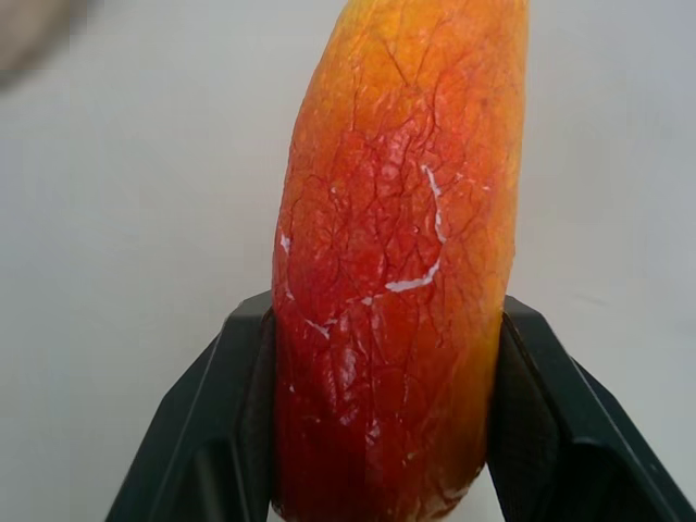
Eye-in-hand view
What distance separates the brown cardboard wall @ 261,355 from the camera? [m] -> Not in the image.
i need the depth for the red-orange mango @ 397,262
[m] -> 0.063m.
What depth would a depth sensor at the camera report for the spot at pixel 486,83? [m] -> 0.069m.
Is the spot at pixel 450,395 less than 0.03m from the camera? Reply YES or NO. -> NO.
